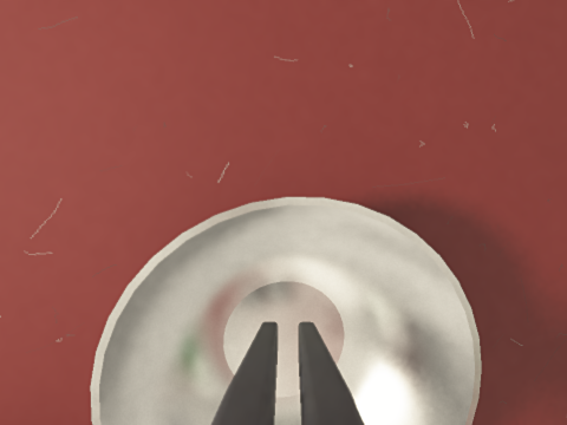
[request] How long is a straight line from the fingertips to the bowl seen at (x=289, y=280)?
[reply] Roughly 3.5 centimetres.
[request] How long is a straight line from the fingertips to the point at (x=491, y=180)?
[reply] Roughly 13.9 centimetres.
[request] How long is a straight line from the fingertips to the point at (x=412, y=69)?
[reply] Roughly 14.6 centimetres.
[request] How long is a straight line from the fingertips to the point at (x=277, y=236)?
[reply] Roughly 4.6 centimetres.
